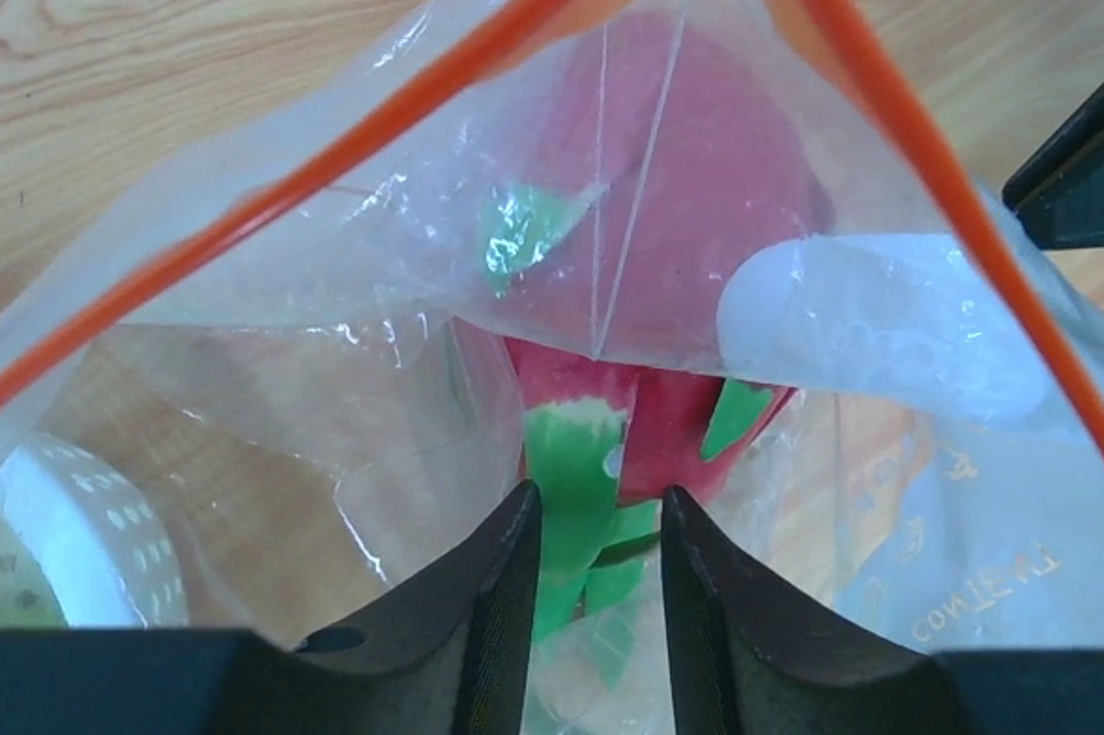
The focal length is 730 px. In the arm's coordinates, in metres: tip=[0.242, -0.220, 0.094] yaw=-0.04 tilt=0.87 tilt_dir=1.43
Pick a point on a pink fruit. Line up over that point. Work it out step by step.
Pink fruit: at (687, 174)
Where the gripper would land: (595, 498)
Offset right in the image ≈ 0.023 m
Offset up in the image ≈ 0.076 m
Image right, in the arm's axes = (cos(yaw), sin(yaw)) = (cos(-0.04), sin(-0.04)) = (0.999, -0.040)
Image up, in the arm's axes = (-sin(yaw), cos(yaw)) = (0.040, 0.999)
Move = offset right × image right + offset up × image up = 0.023 × (0.999, -0.040) + 0.076 × (0.040, 0.999) = (0.026, 0.075) m
Goal = tip + move = (0.242, -0.220) + (0.026, 0.075) = (0.268, -0.145) m
Length of the move = √(0.026² + 0.075²) = 0.079 m
Already lined up (within 0.02 m)? 0.079 ≥ 0.02, so no
